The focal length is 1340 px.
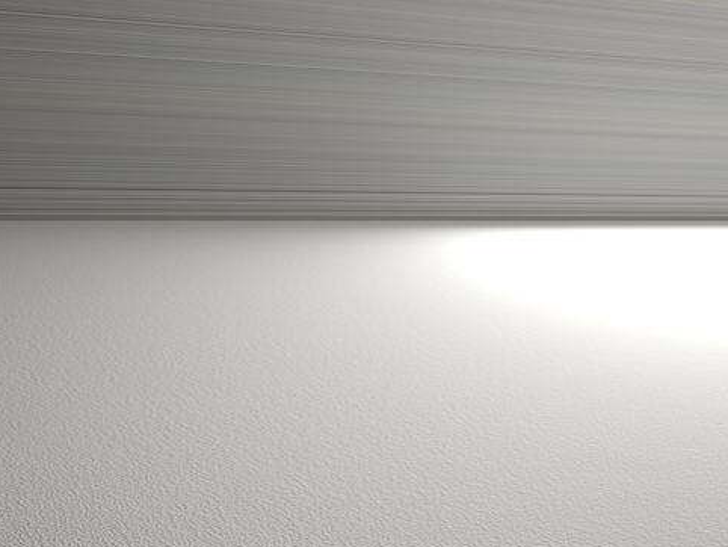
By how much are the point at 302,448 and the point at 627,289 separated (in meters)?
1.73

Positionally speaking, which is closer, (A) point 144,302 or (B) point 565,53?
(A) point 144,302

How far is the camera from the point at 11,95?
12.1 feet

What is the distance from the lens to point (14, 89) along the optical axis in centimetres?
369

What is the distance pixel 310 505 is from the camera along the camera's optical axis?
2.03m

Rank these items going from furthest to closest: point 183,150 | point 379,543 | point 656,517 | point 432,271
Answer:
point 183,150 > point 432,271 > point 656,517 > point 379,543

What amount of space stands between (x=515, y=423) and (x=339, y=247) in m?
1.49

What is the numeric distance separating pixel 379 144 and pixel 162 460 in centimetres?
232

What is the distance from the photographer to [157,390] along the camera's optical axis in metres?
2.47

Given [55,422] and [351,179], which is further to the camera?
[351,179]

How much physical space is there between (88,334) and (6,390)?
0.40m

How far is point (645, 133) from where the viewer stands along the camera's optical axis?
15.9ft

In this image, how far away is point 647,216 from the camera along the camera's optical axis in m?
4.95

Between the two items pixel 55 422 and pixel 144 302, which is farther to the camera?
pixel 144 302

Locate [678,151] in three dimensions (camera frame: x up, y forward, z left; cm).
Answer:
(45, 494, -117)

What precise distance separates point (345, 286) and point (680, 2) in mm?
2062

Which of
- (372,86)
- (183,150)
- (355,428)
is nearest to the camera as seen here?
(355,428)

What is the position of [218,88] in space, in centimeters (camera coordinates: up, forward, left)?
(56, 399, 44)

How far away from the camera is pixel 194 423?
7.60ft

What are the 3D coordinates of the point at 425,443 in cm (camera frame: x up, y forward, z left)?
(-29, 234, -11)

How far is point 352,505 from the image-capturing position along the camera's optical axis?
6.70ft

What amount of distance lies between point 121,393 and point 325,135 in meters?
1.92

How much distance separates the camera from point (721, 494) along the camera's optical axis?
2254 millimetres
